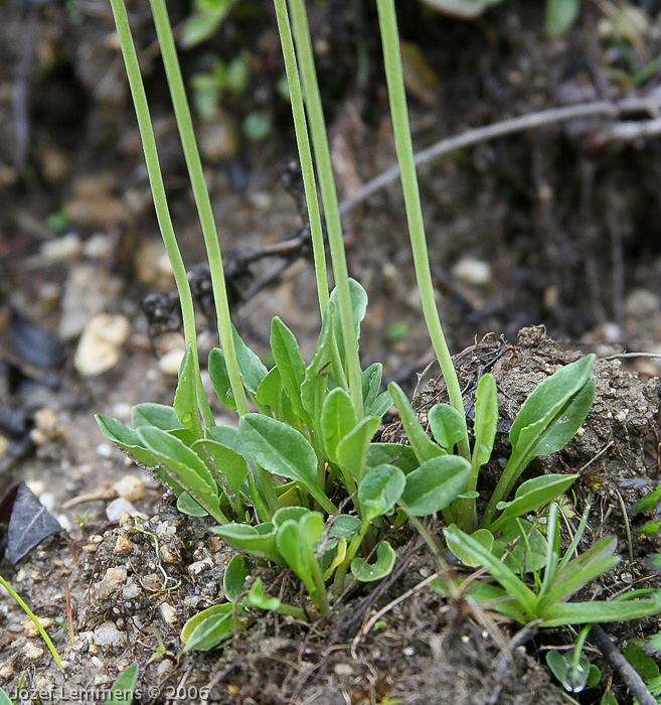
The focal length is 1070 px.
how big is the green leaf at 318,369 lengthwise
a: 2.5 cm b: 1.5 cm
a
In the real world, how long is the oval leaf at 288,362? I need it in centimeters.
2.4 cm
